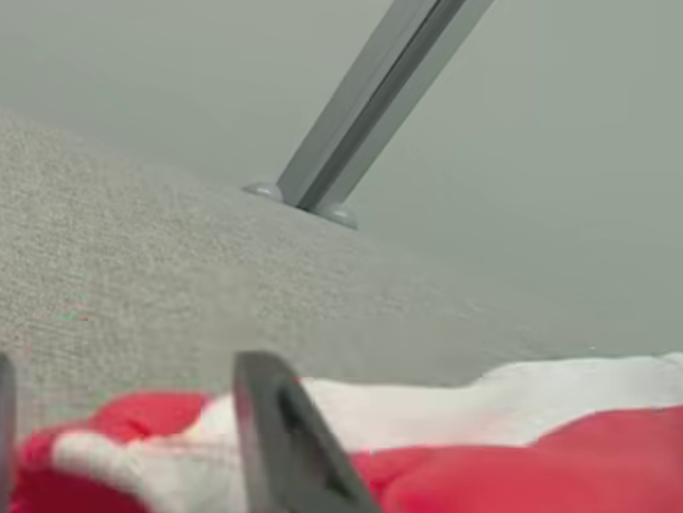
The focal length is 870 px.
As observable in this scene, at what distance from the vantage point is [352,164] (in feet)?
2.114

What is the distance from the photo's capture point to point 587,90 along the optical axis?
65.9cm

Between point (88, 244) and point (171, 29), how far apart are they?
335 mm

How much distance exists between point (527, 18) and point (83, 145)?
40.5 cm

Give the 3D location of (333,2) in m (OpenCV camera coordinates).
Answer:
(-0.006, -0.156, 0.552)

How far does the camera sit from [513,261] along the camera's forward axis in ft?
2.473

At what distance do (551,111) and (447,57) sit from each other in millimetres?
99

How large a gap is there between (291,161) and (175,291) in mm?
404

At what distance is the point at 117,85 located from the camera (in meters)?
0.537

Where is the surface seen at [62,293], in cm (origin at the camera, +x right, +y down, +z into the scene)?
(-6.5, 0.9, 19.7)

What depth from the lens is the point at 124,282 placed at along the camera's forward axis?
0.709 ft

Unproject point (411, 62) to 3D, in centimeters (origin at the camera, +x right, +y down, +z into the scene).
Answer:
(4.3, -12.8, 60.6)

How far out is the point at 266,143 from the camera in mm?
604

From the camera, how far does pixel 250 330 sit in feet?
0.755

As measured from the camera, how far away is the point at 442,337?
0.297 metres

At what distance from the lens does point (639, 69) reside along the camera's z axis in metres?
0.660
